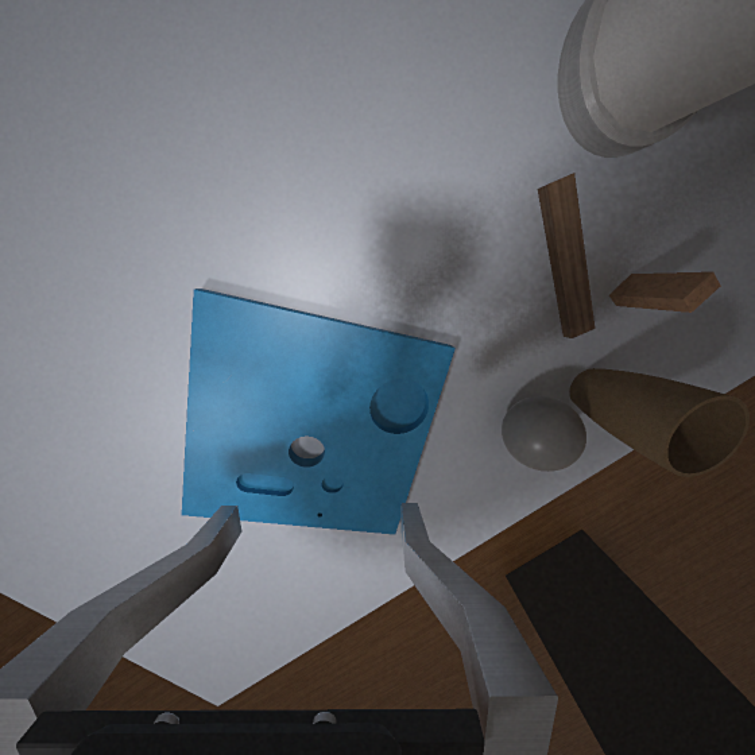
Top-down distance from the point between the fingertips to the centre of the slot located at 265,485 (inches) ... 2.5 in
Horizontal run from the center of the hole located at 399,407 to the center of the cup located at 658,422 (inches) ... 6.4 in
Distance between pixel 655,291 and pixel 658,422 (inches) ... 3.4 in
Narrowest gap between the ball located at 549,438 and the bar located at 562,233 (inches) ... 1.8 in
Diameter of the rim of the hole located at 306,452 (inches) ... 1.1 in
